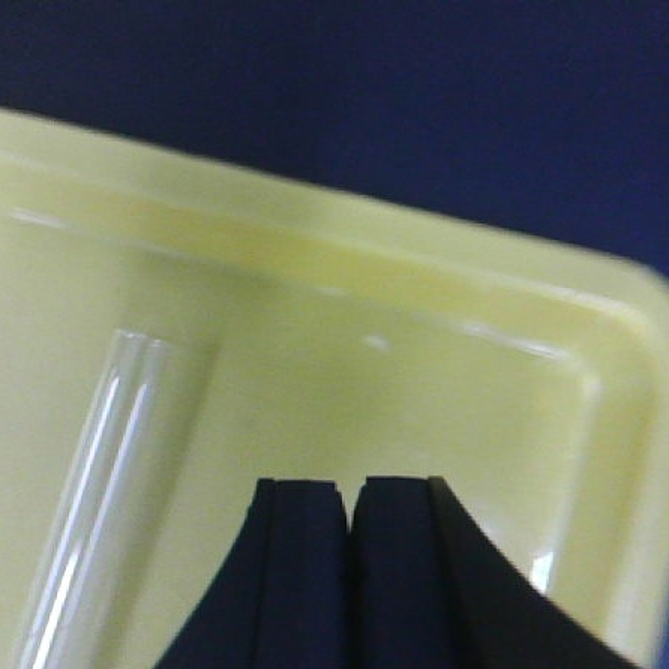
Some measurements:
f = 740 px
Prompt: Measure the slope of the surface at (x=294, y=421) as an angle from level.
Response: 2 degrees

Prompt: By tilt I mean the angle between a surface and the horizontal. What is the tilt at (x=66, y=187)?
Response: 69 degrees

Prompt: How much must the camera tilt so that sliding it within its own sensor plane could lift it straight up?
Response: 84 degrees

